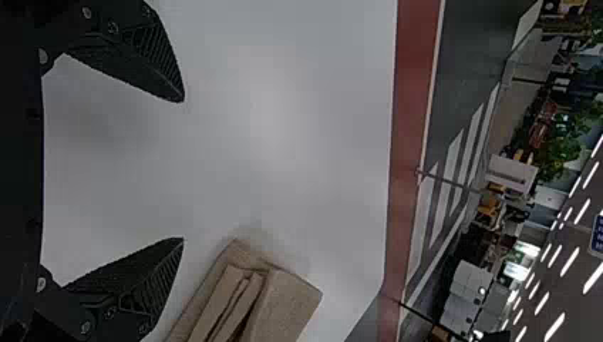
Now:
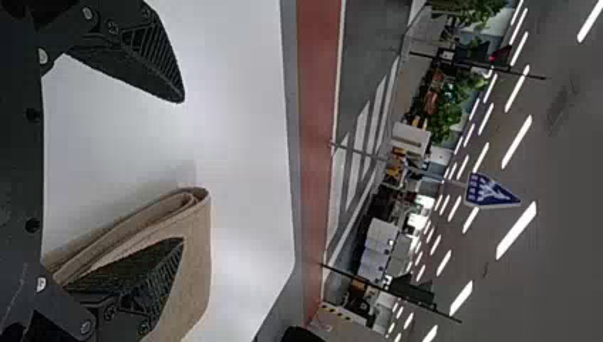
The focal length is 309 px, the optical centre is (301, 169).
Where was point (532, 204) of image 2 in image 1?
out of view
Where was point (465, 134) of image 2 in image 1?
[586, 173]
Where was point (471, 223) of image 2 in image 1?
[595, 282]
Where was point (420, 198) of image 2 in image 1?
[521, 245]
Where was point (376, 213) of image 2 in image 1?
[465, 254]
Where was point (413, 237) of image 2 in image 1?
[510, 289]
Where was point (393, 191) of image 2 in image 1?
[486, 232]
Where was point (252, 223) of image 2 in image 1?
[347, 222]
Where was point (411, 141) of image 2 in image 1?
[512, 177]
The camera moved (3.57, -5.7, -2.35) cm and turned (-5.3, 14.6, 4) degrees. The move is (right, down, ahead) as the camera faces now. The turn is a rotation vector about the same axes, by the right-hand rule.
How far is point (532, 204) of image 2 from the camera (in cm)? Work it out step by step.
In image 1: out of view, so can't triangulate
Estimated depth ≈ 456.4 cm
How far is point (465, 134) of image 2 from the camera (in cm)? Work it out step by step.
In image 1: (586, 173)
Lens distortion: small
Corrected for the turn = (586, 173) rotated by (5.3, -14.6, -4) degrees = (466, 132)
Shift in y = 132 - 134 = -2 px, too small to triangulate
Estimated depth ≈ 988.5 cm
